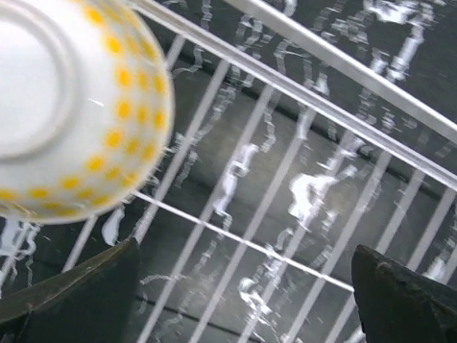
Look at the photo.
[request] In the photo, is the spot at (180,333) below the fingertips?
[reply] yes
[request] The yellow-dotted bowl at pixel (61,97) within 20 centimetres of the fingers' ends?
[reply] yes
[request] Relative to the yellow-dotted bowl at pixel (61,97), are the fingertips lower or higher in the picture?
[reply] lower
